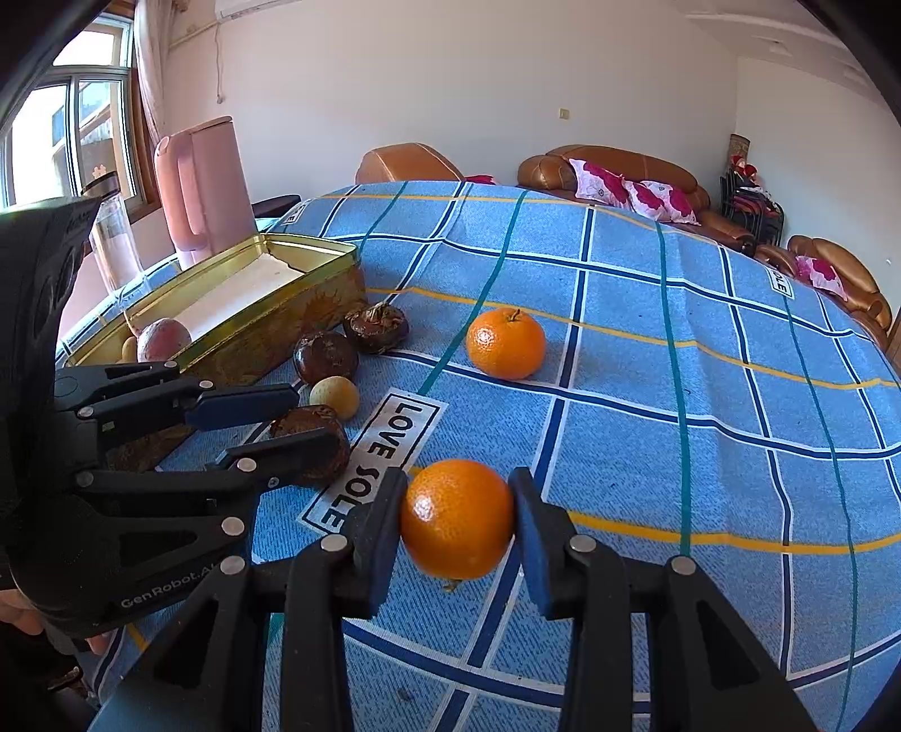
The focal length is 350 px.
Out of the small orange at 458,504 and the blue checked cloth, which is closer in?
The small orange
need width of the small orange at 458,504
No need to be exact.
3 centimetres
